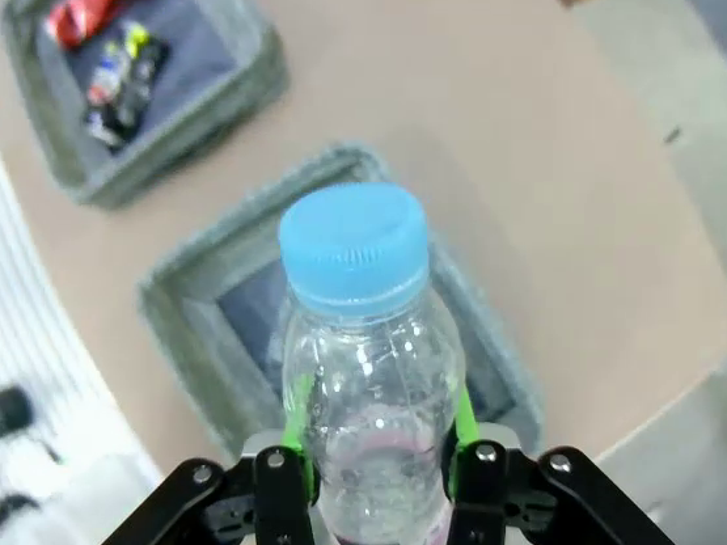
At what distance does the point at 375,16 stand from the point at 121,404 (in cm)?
45.8

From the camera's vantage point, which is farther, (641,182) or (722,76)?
(722,76)

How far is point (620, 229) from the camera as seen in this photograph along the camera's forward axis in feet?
1.32

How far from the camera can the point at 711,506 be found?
122.2 cm

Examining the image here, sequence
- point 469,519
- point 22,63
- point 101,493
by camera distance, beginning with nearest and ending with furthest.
1. point 469,519
2. point 22,63
3. point 101,493

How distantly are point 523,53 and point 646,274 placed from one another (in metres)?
0.24

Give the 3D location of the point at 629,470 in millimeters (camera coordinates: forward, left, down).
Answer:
(1243, -831, 607)

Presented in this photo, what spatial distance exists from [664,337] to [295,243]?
43.8cm

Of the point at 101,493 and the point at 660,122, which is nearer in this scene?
the point at 101,493

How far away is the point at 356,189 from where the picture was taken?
106 mm

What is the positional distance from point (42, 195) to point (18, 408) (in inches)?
13.92

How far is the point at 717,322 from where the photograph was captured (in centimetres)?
39.5

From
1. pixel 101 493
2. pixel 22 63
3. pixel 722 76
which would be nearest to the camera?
pixel 22 63

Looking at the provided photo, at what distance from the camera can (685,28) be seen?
1184mm

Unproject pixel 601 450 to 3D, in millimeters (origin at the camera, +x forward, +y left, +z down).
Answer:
(404, -232, 170)

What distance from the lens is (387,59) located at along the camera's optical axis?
41.3 centimetres

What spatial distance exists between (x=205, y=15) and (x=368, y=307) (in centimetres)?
44.6

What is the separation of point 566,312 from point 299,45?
347 millimetres

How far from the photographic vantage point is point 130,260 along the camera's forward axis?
43.0cm

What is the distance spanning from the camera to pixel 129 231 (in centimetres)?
43.0

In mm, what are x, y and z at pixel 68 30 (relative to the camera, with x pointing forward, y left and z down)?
(392, 306, -257)

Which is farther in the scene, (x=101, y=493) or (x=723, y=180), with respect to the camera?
(x=723, y=180)

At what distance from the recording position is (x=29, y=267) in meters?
0.58
